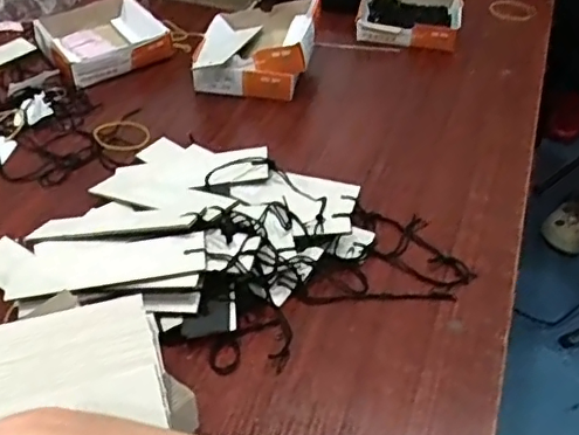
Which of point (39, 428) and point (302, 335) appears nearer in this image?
point (39, 428)

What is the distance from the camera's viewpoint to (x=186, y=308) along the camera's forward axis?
42.6cm

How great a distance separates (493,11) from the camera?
83.9 cm

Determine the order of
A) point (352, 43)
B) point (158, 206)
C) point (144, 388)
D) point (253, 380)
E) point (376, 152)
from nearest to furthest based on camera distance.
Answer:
1. point (144, 388)
2. point (253, 380)
3. point (158, 206)
4. point (376, 152)
5. point (352, 43)

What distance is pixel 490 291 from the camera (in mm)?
472

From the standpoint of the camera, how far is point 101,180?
0.542m

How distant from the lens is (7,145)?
0.579 m

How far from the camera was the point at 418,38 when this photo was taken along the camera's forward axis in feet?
2.426

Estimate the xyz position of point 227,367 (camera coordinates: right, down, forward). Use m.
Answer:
(-0.040, 0.097, 0.424)

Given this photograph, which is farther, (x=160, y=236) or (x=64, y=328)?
(x=160, y=236)

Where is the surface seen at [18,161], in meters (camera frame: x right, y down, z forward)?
(-0.233, -0.048, 0.566)

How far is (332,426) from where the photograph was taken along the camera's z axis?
39.8 cm

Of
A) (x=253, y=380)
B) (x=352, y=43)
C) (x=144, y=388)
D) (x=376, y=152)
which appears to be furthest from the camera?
(x=352, y=43)

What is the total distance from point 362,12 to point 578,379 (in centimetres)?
91.3

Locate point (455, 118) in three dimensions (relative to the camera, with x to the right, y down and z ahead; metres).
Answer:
(0.160, -0.095, 0.627)

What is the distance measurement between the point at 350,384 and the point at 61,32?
0.538m

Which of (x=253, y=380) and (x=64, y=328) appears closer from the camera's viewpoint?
(x=64, y=328)

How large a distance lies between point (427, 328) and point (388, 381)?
2.08 inches

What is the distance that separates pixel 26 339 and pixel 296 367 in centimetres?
17.0

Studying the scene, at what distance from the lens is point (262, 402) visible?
40.6 centimetres

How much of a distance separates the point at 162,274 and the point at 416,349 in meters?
0.176

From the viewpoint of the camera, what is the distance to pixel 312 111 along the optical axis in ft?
2.126

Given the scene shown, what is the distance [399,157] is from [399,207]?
64mm
